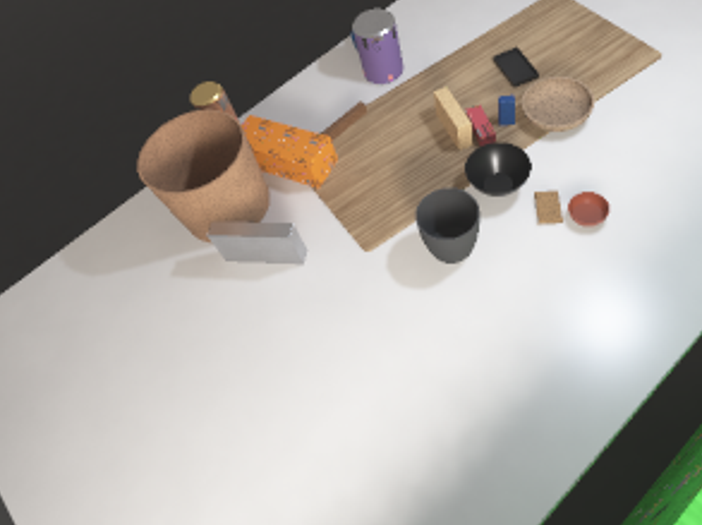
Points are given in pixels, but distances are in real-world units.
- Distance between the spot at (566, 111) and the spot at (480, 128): 14.4 cm
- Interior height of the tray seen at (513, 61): 0.8 cm
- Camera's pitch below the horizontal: 56 deg
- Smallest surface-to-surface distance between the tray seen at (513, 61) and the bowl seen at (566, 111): 3.8 cm
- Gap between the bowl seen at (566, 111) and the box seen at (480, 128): 5.4 cm
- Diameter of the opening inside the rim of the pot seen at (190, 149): 15.6 cm
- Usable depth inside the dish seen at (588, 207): 1.5 cm
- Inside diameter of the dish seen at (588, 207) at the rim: 5.4 cm
